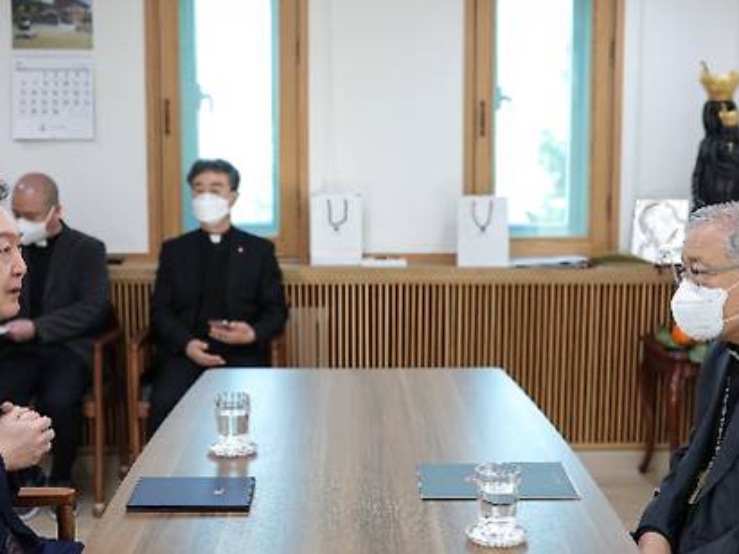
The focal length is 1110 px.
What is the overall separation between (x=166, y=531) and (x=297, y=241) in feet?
11.5

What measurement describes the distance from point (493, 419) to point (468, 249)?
2.46 metres

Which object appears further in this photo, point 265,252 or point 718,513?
point 265,252

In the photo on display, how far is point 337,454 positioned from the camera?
8.36 feet

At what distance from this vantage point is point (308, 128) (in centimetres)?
538

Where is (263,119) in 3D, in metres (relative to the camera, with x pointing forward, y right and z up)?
(5.44, -0.52, 0.77)

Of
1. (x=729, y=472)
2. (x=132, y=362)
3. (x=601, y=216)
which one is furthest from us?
(x=601, y=216)

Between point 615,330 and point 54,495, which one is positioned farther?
point 615,330

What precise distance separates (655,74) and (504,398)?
285cm

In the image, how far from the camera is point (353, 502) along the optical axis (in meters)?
2.20

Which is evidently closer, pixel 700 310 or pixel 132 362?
pixel 700 310

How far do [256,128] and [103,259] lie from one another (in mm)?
1049

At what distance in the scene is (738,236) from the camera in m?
2.31

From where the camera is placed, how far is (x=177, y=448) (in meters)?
2.59

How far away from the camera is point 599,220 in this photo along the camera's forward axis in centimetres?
553

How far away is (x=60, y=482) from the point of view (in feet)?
15.5

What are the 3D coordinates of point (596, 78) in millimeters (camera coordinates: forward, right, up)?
(5441, 1106, 970)

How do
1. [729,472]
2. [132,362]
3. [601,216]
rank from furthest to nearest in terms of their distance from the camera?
[601,216]
[132,362]
[729,472]

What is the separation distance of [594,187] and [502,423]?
290 cm

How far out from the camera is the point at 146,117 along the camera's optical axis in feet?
17.5

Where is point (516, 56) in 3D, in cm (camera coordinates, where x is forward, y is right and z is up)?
(548, 73, 108)

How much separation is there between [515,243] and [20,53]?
255 cm

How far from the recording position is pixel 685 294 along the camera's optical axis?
2402mm
